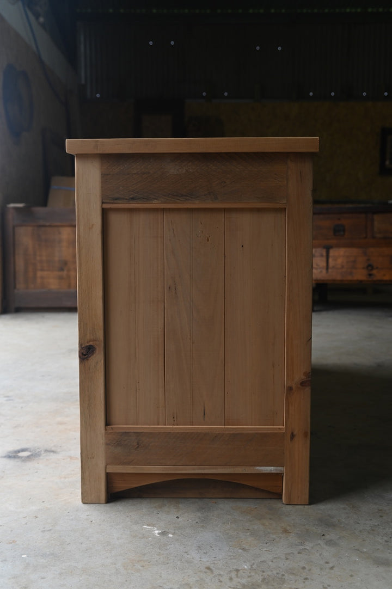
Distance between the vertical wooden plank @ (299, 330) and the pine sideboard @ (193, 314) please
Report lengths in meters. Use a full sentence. The distance separating the vertical wooden plank @ (299, 330) and the pine sideboard @ (193, 314) is roughly 0.249 meters.
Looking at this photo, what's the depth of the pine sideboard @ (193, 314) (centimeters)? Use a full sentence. The range from the camera to the pine sideboard @ (193, 314) is 195.2 centimeters.
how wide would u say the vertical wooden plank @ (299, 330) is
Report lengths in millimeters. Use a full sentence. Edge to edge, the vertical wooden plank @ (299, 330) spans 55 millimeters.
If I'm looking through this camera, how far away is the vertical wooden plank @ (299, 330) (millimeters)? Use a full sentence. The vertical wooden plank @ (299, 330) appears at a camera distance of 1928 millimeters.
